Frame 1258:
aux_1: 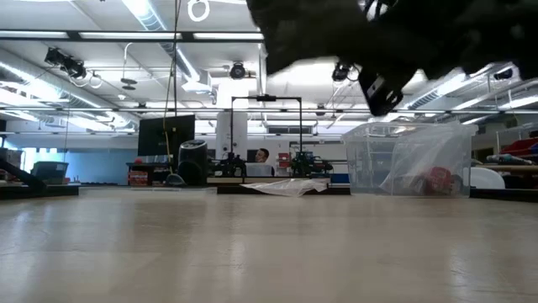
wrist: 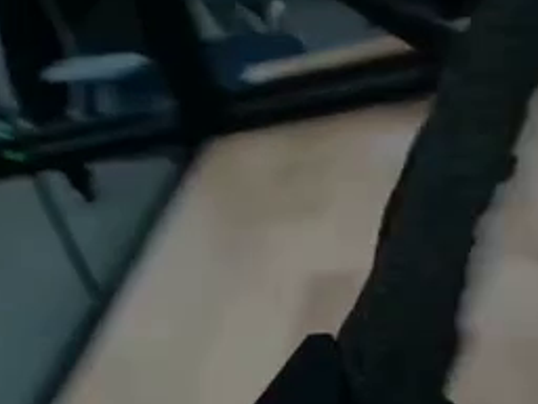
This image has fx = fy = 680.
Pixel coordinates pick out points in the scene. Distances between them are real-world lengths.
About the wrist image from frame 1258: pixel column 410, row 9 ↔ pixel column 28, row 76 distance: 57.0 inches
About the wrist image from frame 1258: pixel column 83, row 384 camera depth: 13.7 inches
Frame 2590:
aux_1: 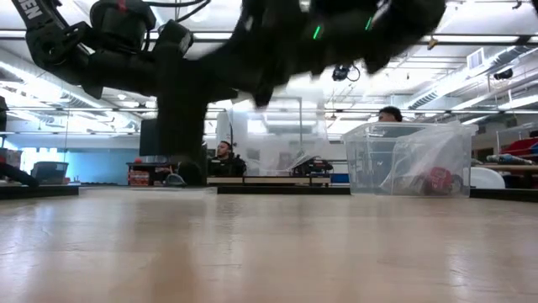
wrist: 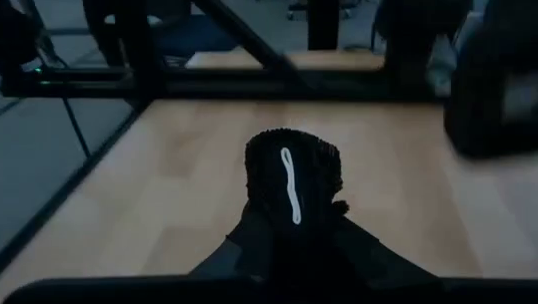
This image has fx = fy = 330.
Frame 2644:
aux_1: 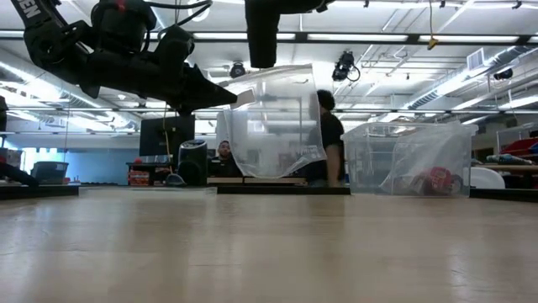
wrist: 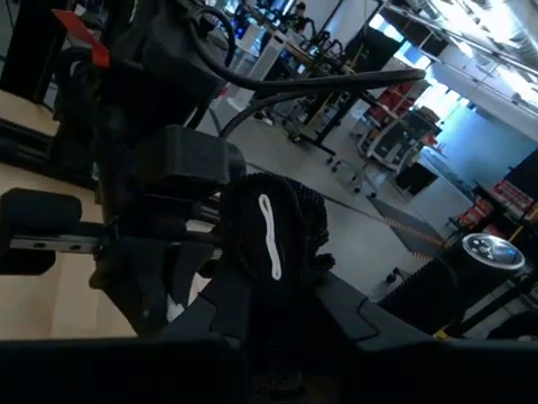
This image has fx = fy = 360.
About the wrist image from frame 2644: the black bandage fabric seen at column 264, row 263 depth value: 3.6 inches
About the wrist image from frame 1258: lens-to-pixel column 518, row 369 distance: 10.8 inches
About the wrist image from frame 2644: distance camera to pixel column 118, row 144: 10.1 inches
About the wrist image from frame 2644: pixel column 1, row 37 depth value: 83.3 inches
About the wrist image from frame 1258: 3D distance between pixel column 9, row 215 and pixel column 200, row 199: 94.7 inches
